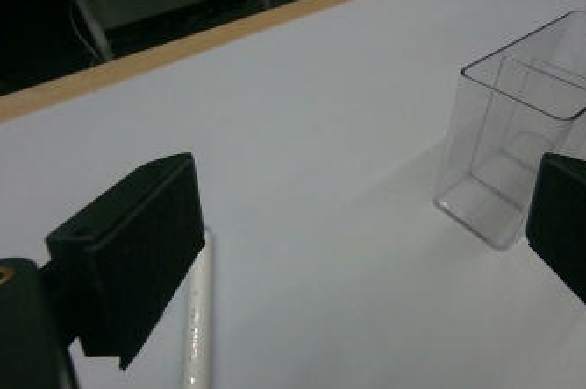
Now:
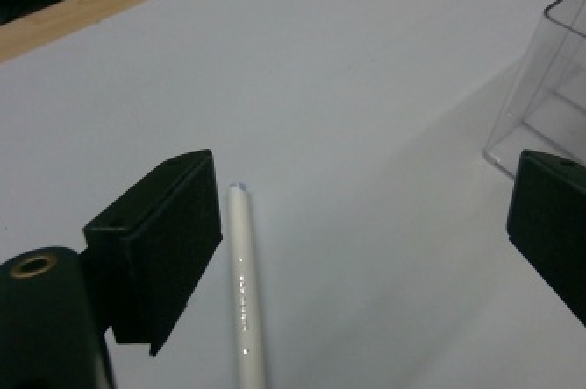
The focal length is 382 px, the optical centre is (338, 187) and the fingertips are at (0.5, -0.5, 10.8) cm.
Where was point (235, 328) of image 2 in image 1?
[184, 359]
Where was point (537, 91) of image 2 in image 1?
[478, 146]
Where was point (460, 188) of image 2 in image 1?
[413, 232]
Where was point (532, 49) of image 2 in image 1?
[459, 104]
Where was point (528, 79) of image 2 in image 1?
[464, 133]
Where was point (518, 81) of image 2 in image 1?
[456, 134]
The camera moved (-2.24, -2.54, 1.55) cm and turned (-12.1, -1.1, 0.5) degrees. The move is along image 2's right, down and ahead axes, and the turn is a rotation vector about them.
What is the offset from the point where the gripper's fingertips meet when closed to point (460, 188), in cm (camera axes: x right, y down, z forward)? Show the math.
Match in image 1: (413, 232)
Lens distortion: small
With the camera's turn undone = (413, 232) rotated by (12.1, 1.1, -0.5) degrees = (421, 150)
Parallax in x = 421 − 460 = -39 px
Pixels from centre = 421 − 338 = 83 px
Depth = (focal length × move right − pixels from centre × move ahead) ÷ parallax = (382 × (-2.24) − 83 × 1.55) ÷ (-39) = (-855.68 − 128.65) ÷ (-39) = -984.33 ÷ (-39) = 25.2 cm
Right of the camera = (x − centre x) × depth ÷ focal length = (460 − 338) × 25.2 ÷ 382 = 8.0 cm
Down from the camera = (y − centre y) × depth ÷ focal length = (188 − 187) × 25.2 ÷ 382 = 0.1 cm
Offset = (right, down, depth) − fingertips = (8.0, 0.1, 25.2) − (0.5, -0.5, 10.8) = (7.5, 0.6, 14.4) cm
Between the fingers? no
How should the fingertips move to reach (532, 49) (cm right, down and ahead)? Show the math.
Match in image 1: (459, 104)
Lens distortion: small
With the camera's turn undone = (459, 104) rotated by (12.1, 1.1, -0.5) degrees = (475, 12)
Parallax in x = 475 − 532 = -57 px
Pixels from centre = 475 − 338 = 137 px
Depth = (focal length × move right − pixels from centre × move ahead) ÷ parallax = (382 × (-2.24) − 137 × 1.55) ÷ (-57) = (-855.68 − 212.35) ÷ (-57) = -1068.03 ÷ (-57) = 18.7 cm
Right of the camera = (x − centre x) × depth ÷ focal length = (532 − 338) × 18.7 ÷ 382 = 9.5 cm
Down from the camera = (y − centre y) × depth ÷ focal length = (49 − 187) × 18.7 ÷ 382 = -6.8 cm
Offset = (right, down, depth) − fingertips = (9.5, -6.8, 18.7) − (0.5, -0.5, 10.8) = (9.0, -6.3, 7.9) cm
Between the fingers? no
